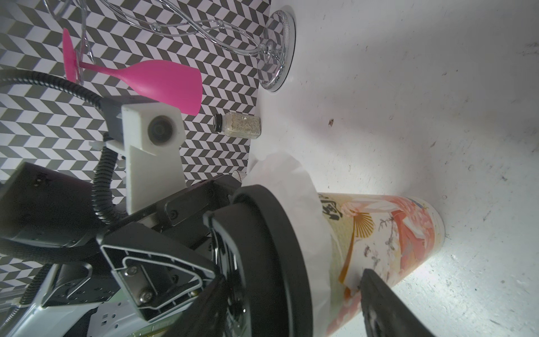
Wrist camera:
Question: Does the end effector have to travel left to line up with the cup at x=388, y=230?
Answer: no

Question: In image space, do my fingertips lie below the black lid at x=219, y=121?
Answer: yes

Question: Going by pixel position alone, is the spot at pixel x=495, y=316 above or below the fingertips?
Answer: below

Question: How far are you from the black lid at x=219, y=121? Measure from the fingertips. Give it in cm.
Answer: 42.2 cm

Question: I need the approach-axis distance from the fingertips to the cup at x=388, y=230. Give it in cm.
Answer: 2.6 cm

